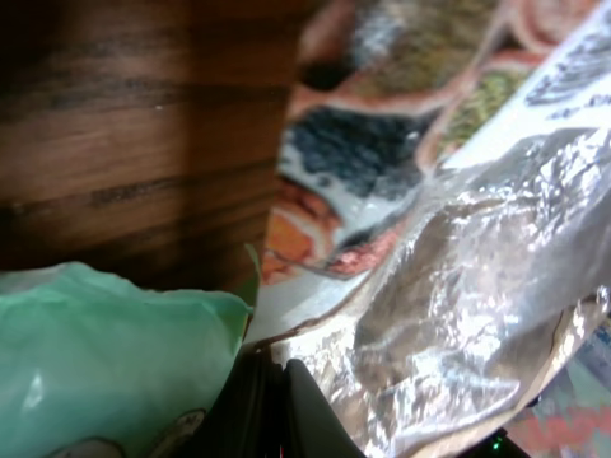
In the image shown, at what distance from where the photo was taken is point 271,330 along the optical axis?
99 millimetres

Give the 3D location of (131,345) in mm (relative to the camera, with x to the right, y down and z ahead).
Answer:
(-31, 21, 71)

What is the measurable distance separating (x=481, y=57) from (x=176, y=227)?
0.071 m

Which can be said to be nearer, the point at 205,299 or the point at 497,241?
the point at 205,299

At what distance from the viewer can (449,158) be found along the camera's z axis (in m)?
0.102

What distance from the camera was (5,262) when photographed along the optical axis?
59mm

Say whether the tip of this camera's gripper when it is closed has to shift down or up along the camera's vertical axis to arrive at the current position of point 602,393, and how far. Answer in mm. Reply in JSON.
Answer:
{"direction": "down", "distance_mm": 322}

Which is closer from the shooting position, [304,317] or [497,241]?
[304,317]

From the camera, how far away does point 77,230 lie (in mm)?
63

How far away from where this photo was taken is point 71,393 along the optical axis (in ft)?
0.220

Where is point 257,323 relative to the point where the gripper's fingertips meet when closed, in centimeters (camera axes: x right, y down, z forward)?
(-0.3, -1.2, 0.0)

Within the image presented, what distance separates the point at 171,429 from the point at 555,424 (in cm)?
119.0

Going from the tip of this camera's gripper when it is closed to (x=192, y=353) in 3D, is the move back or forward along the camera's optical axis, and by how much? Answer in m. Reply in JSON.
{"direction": "back", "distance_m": 0.017}

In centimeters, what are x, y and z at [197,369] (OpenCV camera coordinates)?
(-2.1, 2.8, 8.0)

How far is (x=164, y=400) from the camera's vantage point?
0.254 ft

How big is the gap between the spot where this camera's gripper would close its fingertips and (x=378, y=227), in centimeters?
4.3

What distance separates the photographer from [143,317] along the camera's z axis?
71mm

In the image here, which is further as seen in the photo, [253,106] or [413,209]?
[413,209]

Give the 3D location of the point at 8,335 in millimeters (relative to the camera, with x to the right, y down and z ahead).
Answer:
(-46, 16, 60)

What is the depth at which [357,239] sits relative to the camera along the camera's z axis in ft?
0.323

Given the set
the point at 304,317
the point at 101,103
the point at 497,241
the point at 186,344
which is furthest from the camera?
the point at 497,241

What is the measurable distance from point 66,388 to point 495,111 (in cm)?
10.7

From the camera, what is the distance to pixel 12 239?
0.058m

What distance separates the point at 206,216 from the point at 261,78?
0.086 ft

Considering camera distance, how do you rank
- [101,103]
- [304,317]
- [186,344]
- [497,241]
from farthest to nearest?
[497,241]
[304,317]
[186,344]
[101,103]

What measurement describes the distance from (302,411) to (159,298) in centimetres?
3.2

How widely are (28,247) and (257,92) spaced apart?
0.043 metres
